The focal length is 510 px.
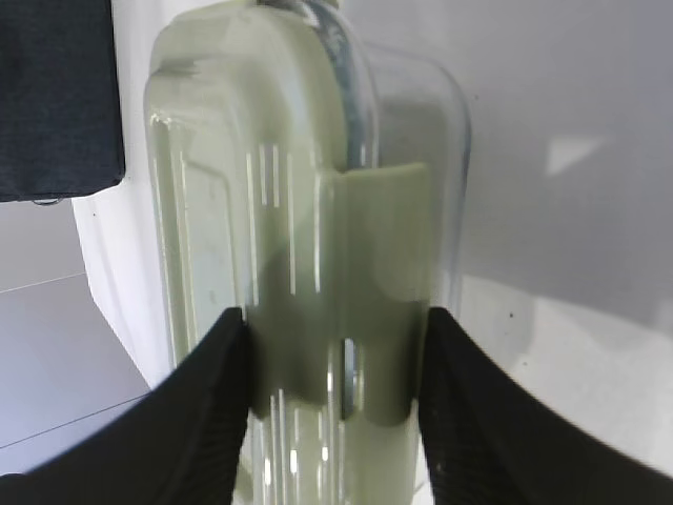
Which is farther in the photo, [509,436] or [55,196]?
[55,196]

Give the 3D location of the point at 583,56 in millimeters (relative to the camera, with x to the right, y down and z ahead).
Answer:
(48, -35, 102)

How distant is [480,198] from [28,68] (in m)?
0.374

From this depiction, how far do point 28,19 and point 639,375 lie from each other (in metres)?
0.421

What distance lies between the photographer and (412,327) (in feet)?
0.336

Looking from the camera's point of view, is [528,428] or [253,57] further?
[253,57]

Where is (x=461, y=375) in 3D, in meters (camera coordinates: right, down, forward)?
(0.021, 0.024, 0.088)

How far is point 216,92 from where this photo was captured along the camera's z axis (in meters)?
0.110

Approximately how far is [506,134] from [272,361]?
0.074m

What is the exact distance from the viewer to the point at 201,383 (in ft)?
0.283

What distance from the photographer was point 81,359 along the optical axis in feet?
4.692

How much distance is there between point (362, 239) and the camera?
0.092 metres

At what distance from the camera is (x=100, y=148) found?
44.0 centimetres

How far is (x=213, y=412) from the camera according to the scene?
8.2 cm

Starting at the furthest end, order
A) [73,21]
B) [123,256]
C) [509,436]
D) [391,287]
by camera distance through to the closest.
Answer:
[123,256] > [73,21] > [391,287] > [509,436]

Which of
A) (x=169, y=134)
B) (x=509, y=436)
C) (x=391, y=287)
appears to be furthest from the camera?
(x=169, y=134)

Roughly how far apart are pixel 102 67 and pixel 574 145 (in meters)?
0.403

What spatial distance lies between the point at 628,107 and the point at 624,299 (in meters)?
0.038

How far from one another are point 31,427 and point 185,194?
1492mm

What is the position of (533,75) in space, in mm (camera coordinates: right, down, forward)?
(42, -34, 112)

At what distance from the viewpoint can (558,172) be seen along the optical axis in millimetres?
112

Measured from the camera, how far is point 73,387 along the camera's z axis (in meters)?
1.400

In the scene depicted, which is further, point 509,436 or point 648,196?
point 648,196
